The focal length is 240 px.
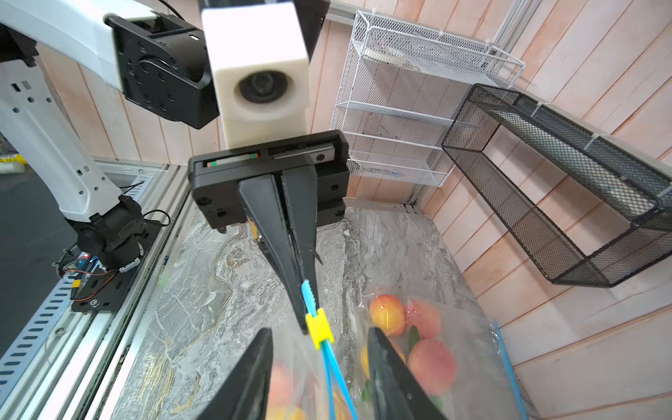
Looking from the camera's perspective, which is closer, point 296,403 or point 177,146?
point 296,403

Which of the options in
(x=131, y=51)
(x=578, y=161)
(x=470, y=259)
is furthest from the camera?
(x=470, y=259)

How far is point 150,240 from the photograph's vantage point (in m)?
0.522

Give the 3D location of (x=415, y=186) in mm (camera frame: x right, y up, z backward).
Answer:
(309, 64, -783)

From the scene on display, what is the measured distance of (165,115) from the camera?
197 millimetres

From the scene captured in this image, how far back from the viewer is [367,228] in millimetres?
681

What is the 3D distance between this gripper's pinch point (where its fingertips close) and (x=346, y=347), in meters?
0.405

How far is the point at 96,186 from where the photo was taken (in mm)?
357

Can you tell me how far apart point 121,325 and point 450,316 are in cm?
65.2

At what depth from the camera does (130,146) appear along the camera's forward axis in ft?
2.184

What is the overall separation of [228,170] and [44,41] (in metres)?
0.223

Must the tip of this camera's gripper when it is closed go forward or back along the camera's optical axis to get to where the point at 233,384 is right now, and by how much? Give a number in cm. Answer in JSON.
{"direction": "back", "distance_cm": 2.9}

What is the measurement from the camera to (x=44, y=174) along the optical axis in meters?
0.314

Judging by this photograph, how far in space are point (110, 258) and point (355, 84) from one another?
0.605 meters

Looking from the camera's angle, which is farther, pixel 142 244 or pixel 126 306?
pixel 142 244

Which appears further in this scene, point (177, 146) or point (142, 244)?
point (177, 146)

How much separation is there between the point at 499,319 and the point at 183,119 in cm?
67.6

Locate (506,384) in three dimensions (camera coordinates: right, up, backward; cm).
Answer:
(35.6, -31.8, -45.2)

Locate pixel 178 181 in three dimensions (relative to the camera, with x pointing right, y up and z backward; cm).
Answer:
(-40.7, 6.6, -66.5)

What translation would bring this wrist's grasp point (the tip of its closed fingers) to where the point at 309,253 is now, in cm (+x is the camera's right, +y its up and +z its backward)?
(-0.7, 2.8, -2.7)

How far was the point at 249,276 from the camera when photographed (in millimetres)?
509

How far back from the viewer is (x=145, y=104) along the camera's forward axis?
0.198 meters

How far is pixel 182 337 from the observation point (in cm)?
41.1

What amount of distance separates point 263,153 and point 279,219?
45 mm

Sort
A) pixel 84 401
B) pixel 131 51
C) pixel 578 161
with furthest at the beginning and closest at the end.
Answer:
pixel 84 401, pixel 578 161, pixel 131 51

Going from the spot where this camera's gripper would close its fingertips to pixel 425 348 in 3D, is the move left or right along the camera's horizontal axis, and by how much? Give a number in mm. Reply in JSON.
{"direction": "right", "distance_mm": 184}

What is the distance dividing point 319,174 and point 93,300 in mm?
512
